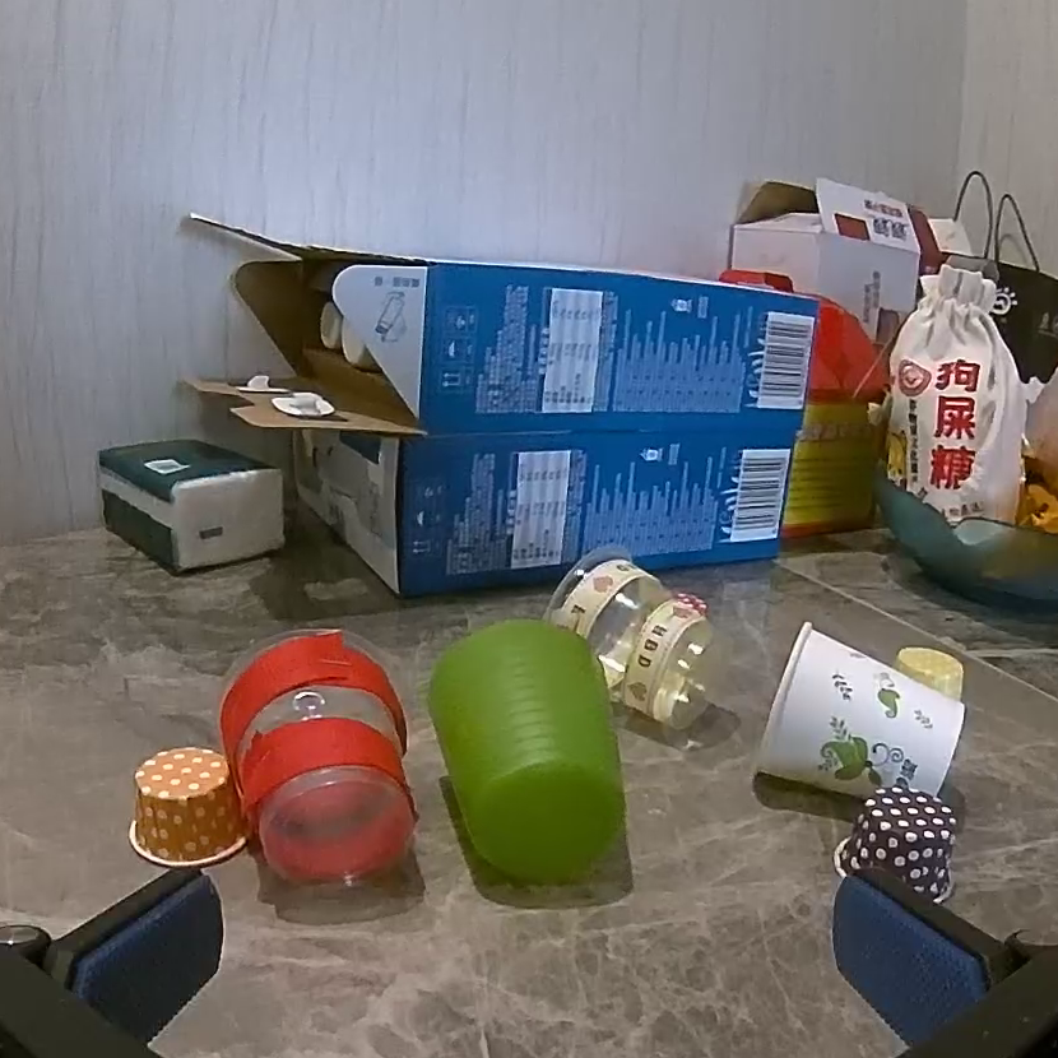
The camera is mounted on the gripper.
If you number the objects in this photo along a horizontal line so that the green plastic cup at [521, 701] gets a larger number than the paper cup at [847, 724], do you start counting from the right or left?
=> Right
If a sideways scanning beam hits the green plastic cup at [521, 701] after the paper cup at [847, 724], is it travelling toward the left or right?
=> Left
